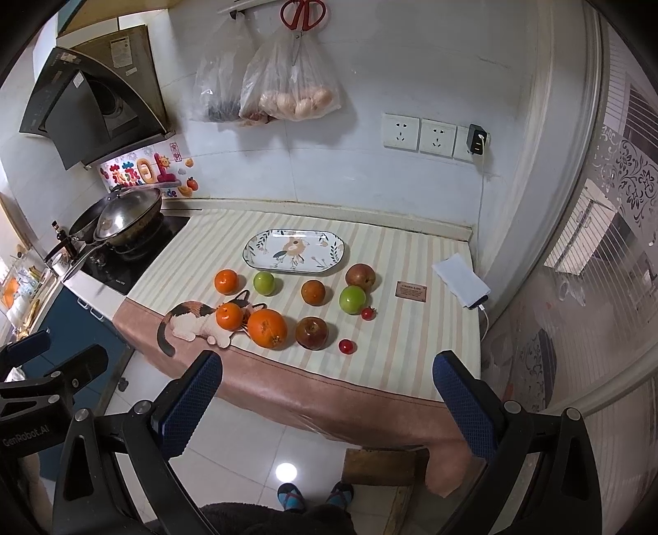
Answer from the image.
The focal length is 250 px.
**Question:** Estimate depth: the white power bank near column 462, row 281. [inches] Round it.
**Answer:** 23 in

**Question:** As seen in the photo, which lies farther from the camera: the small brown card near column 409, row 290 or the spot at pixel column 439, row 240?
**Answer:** the spot at pixel column 439, row 240

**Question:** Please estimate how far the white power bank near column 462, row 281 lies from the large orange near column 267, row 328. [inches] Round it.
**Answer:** 18 in

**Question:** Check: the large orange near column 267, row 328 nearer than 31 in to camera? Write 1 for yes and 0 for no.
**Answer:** 1

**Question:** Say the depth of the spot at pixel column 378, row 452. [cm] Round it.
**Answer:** 80 cm

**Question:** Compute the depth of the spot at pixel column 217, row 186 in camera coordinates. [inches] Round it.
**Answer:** 33 in

